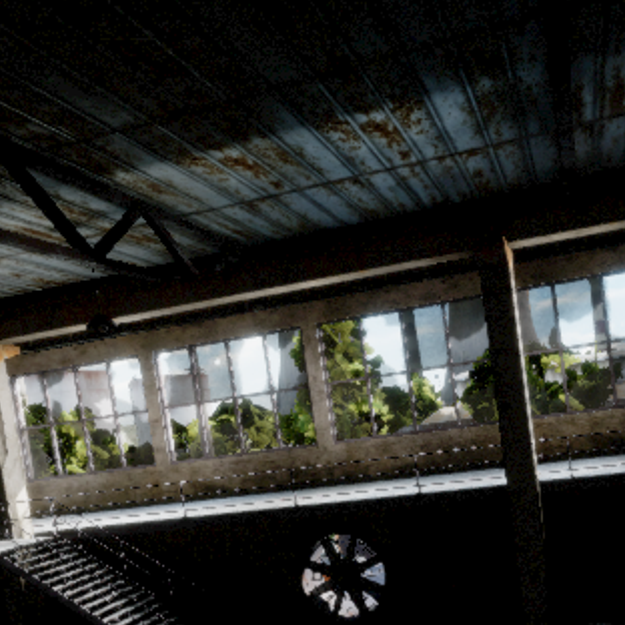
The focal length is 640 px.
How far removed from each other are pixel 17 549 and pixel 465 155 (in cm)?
1030

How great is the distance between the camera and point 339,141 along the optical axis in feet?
33.9

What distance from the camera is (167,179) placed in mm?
11335

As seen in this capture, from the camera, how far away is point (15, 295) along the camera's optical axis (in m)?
17.5

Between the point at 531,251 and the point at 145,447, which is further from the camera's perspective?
the point at 145,447

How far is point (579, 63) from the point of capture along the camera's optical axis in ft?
28.0

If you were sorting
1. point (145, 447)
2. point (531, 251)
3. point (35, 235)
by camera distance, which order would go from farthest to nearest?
point (145, 447), point (35, 235), point (531, 251)

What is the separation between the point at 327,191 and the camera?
40.2ft

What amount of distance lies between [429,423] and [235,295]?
80.9 feet

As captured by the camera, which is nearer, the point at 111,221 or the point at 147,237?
the point at 111,221

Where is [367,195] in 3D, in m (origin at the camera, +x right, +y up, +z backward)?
(1.12, 2.07, -12.58)

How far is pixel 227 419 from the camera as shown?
256 ft

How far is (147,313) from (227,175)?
2.89m

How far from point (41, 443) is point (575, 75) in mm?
50122

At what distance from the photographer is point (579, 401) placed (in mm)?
25059

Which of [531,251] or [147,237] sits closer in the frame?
[531,251]

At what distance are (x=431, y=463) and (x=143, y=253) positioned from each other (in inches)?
298

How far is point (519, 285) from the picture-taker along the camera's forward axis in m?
12.6

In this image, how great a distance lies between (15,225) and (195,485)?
6256 millimetres

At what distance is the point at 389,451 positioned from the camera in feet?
43.5

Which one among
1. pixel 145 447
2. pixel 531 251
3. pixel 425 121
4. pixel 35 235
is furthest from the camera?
pixel 145 447

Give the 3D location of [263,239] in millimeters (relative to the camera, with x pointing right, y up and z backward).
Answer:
(-905, 1418, -14697)

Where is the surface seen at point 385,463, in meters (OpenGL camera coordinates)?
(1.56, -3.22, -13.27)
